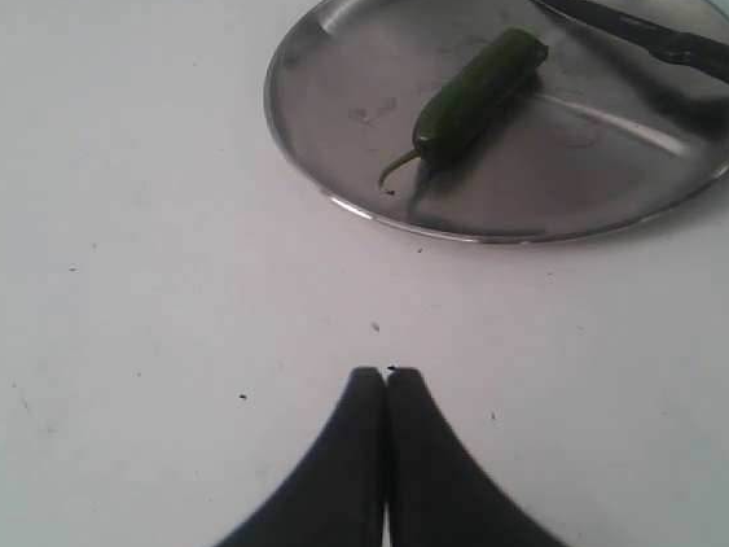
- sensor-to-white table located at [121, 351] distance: 27 centimetres
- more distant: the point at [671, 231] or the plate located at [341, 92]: The plate located at [341, 92]
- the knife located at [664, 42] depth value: 34 centimetres
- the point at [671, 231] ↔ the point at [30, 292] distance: 29 centimetres
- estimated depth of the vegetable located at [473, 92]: 32 centimetres
